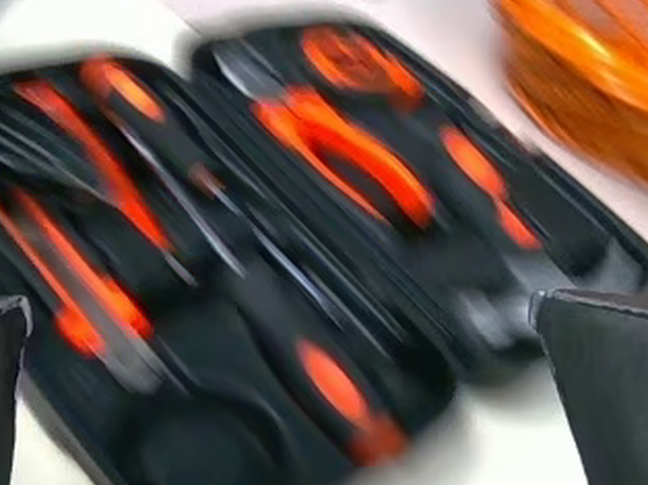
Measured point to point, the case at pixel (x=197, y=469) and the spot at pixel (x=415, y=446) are 0.08 m apart.
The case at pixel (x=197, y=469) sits 0.25 m from the camera.
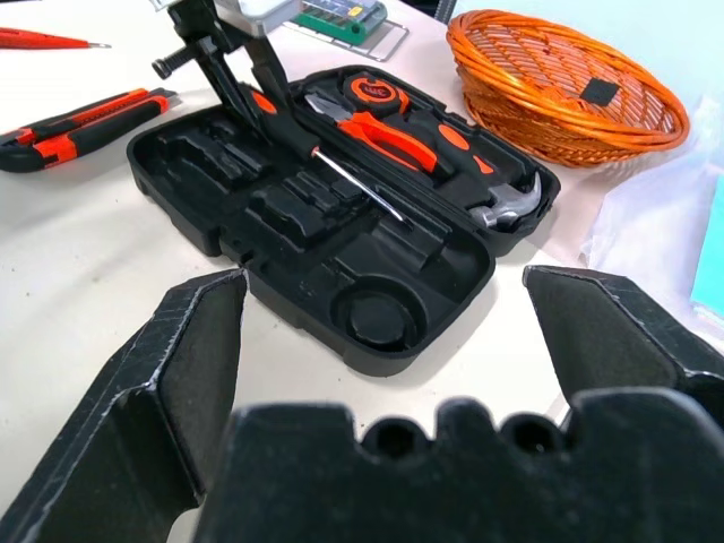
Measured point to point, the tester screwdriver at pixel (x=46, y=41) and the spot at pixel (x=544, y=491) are 0.50 m apart.
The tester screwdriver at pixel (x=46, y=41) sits 0.39 m from the camera.
